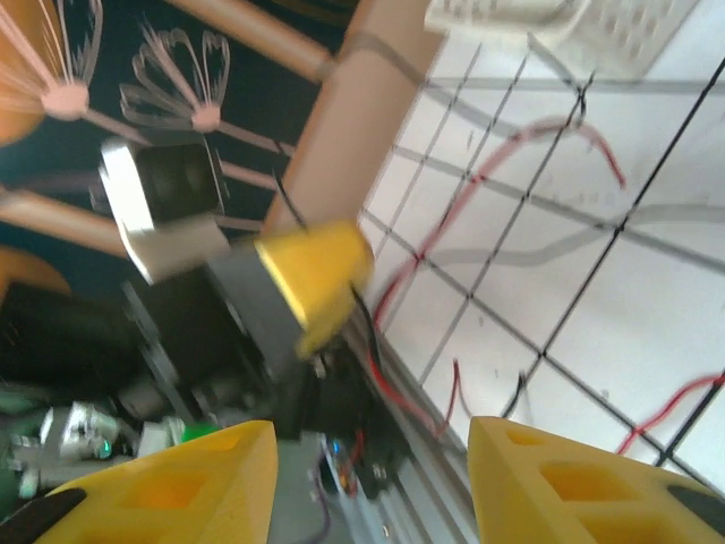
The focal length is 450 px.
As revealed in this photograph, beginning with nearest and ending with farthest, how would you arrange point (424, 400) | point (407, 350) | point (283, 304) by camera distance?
point (283, 304)
point (424, 400)
point (407, 350)

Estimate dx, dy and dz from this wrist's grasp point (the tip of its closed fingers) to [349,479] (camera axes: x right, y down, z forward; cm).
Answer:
(-1.5, 17.9, 37.6)

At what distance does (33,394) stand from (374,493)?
0.307m

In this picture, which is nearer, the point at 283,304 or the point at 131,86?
the point at 283,304

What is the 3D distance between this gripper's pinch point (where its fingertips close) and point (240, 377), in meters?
0.127

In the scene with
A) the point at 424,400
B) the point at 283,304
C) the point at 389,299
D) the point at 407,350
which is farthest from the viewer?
the point at 389,299

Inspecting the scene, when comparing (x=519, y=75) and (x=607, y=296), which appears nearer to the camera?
(x=607, y=296)

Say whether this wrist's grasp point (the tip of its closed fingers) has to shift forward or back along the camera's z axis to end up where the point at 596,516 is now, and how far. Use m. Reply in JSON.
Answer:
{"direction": "back", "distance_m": 0.036}

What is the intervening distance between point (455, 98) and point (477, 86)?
0.040 metres

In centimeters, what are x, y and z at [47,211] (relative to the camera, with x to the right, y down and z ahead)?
(-43.1, -8.9, 60.5)

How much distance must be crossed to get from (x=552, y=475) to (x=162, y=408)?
0.240 m

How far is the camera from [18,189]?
0.586m

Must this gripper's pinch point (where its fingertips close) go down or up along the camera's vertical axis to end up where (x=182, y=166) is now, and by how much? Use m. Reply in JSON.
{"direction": "up", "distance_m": 0.088}

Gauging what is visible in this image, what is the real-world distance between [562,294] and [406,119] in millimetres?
408

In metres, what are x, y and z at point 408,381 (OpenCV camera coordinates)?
(0.046, 0.105, 0.449)

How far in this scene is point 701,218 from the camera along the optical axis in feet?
0.844

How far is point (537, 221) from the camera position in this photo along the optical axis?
366 millimetres

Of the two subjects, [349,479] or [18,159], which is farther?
[18,159]

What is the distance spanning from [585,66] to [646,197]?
0.127m

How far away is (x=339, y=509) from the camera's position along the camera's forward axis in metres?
0.485

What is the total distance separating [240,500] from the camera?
2.78 inches

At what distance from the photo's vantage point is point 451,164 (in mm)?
503

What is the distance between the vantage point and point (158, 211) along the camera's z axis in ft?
0.667

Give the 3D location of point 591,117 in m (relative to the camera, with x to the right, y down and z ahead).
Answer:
(0.181, -0.125, 0.349)

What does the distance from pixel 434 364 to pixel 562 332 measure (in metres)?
0.137

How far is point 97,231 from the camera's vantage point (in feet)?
2.087

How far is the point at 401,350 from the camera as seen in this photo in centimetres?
47.5
